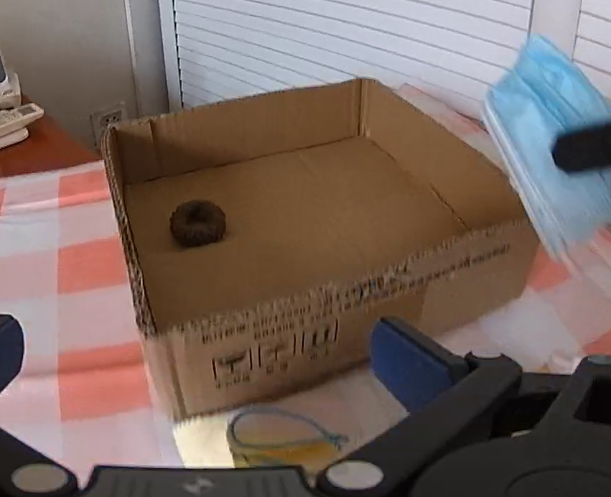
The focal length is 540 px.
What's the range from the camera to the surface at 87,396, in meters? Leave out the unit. 0.294
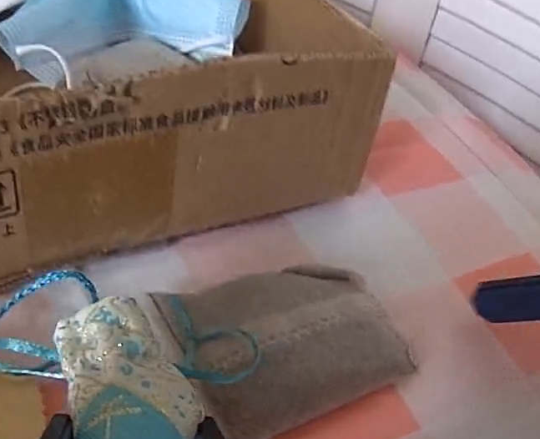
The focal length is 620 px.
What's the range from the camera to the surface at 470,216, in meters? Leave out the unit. 0.308
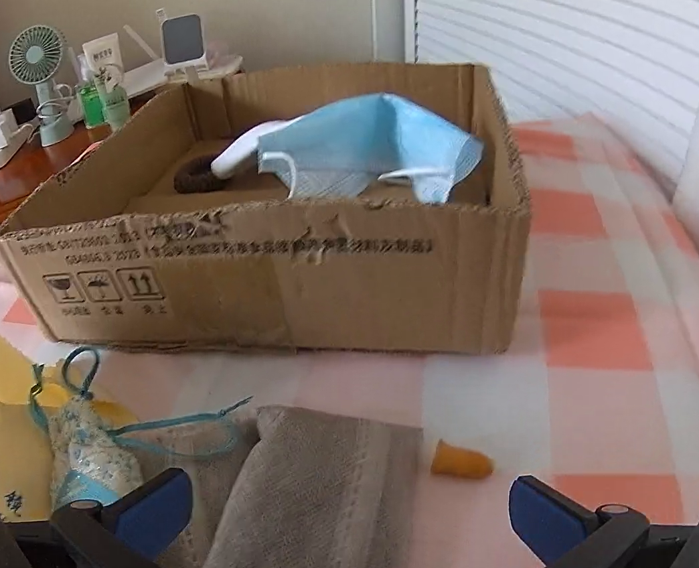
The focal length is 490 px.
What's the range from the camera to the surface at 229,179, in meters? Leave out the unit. 0.342
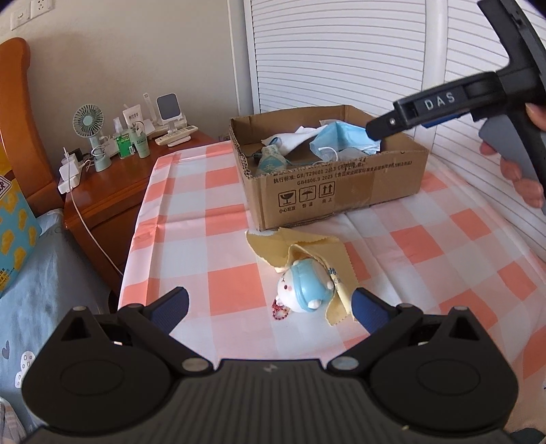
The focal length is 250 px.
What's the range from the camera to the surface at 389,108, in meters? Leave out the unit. 0.555
